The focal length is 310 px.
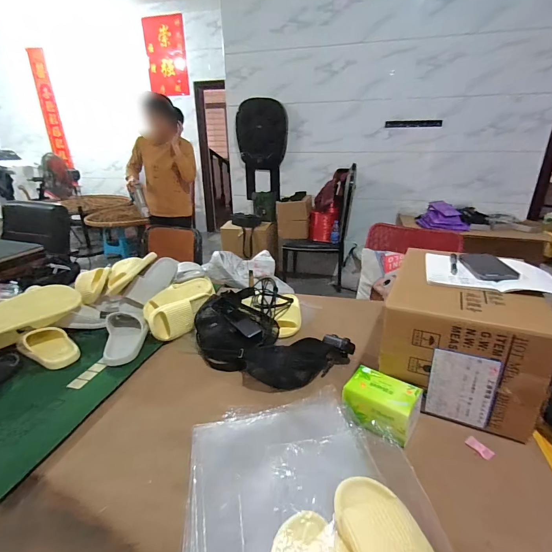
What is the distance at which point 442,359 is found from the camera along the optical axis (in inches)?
22.75

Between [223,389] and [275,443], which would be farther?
[223,389]

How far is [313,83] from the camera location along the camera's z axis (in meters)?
2.178

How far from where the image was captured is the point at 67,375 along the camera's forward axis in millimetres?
777

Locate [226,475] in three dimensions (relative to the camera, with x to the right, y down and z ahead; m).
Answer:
(-0.081, 0.332, 0.524)

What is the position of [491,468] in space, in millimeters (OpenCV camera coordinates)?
(373, 331, 527)

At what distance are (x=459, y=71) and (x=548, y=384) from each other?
2225 millimetres

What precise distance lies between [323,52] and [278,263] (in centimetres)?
157.6

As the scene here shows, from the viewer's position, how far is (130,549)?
0.458 meters

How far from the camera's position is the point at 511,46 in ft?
5.870

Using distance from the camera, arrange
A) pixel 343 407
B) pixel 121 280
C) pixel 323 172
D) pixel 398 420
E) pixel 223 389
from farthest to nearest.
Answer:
pixel 323 172 > pixel 121 280 > pixel 223 389 > pixel 343 407 > pixel 398 420

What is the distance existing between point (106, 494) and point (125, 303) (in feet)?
1.994

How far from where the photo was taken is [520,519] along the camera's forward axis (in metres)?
0.457

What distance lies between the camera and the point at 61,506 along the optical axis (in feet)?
1.674

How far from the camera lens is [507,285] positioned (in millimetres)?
611

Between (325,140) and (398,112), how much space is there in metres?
0.539

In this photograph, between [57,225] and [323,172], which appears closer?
[57,225]

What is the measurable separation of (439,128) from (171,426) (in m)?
2.415

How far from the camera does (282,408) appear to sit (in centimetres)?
66.2

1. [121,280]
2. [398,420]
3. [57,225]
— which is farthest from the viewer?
[57,225]

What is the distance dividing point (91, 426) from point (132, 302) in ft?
1.507

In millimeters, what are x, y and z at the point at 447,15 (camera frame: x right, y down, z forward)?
(1060, -1609, 1841)
